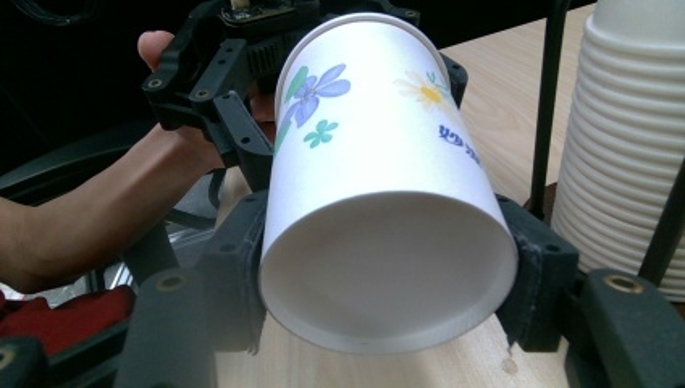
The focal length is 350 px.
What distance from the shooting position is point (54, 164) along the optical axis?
36.2 centimetres

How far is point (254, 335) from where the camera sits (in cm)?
6.9

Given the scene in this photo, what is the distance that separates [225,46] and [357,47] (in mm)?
94

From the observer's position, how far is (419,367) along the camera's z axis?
154mm

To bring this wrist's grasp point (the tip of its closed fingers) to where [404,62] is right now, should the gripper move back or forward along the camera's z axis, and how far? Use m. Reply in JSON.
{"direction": "back", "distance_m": 0.030}

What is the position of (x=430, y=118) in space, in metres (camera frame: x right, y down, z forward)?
(0.017, -0.014, 0.068)

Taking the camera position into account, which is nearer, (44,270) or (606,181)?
(606,181)

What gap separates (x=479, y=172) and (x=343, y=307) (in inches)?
1.47

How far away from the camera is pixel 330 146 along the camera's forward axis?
0.062m

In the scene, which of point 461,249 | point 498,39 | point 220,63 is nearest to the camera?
point 461,249

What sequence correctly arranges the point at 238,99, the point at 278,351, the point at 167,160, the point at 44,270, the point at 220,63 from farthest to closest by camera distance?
the point at 44,270
the point at 167,160
the point at 278,351
the point at 220,63
the point at 238,99

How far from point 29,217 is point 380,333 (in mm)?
338

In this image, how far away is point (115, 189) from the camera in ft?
0.881

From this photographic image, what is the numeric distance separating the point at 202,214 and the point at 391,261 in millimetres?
1327

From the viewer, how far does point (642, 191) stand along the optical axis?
0.119 m

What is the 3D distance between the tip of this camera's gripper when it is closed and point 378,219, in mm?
57

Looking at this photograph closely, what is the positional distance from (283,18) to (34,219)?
27.3 centimetres

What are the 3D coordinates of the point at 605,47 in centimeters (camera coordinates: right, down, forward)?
(8.5, -4.7, 11.3)

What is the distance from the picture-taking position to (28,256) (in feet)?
0.931

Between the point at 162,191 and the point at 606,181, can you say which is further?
the point at 162,191

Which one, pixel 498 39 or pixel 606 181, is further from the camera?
pixel 498 39

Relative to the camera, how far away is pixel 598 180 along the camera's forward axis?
0.131 m

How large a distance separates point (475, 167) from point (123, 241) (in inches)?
12.20

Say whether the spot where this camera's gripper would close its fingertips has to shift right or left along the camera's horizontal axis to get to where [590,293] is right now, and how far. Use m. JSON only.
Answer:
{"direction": "right", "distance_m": 0.034}

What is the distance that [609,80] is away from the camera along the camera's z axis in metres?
0.114

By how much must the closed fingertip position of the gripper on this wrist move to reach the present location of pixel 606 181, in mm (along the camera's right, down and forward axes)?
(88, -11, 16)

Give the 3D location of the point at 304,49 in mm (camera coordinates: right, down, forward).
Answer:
(-11, -41, 99)
